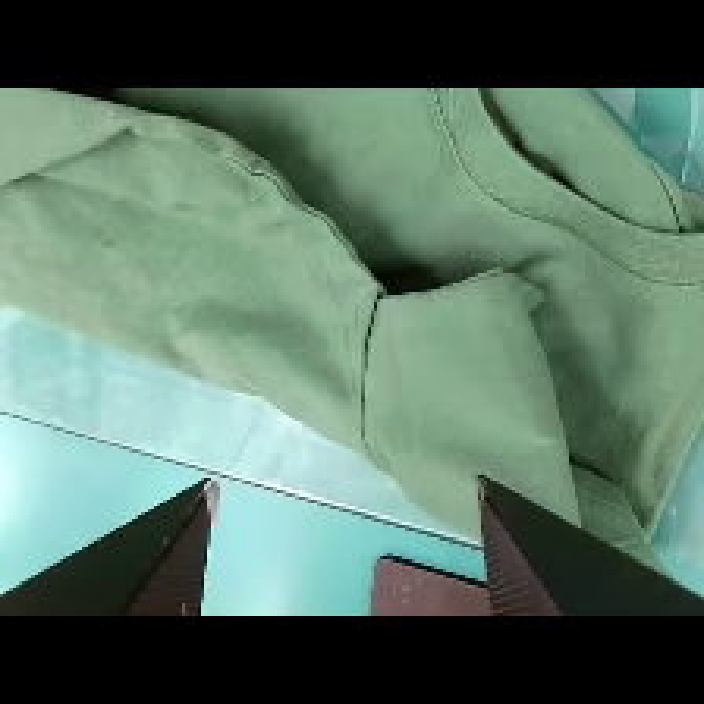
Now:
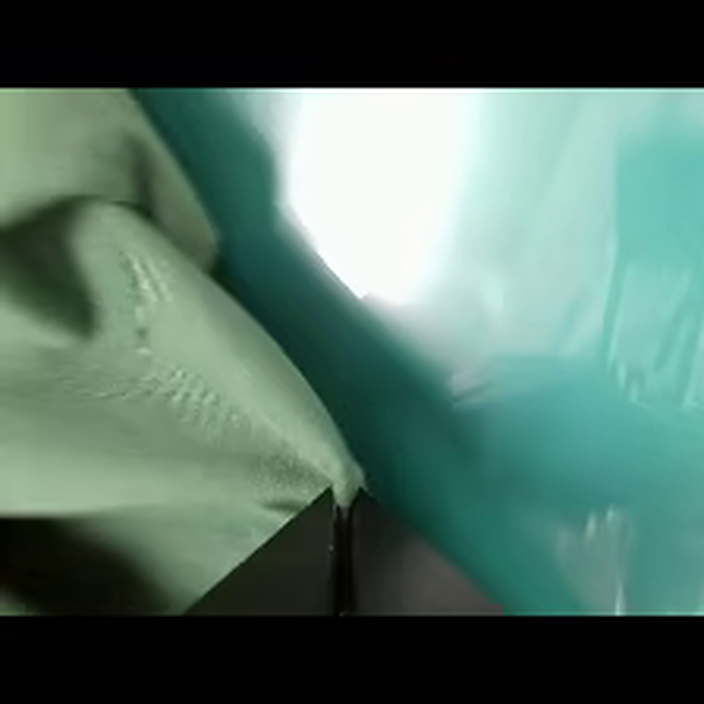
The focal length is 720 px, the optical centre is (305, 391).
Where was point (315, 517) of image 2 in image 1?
on the gripper
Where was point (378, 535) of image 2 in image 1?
on the gripper
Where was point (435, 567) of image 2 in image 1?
on the gripper
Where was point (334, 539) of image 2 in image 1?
on the gripper
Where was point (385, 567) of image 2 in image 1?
on the gripper
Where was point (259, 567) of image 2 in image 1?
on the gripper
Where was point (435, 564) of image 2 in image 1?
on the gripper
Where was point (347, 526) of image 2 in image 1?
on the gripper
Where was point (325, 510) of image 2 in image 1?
on the gripper
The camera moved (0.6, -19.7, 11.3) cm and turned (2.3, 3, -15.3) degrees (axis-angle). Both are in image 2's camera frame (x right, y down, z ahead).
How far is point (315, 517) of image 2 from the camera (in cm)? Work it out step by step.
Same point in image 1: it moves with the camera, so can't triangulate
Depth by eye ≈ 14.1 cm
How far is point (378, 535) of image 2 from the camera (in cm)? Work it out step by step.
Same point in image 1: it moves with the camera, so can't triangulate
Depth by eye ≈ 13.2 cm
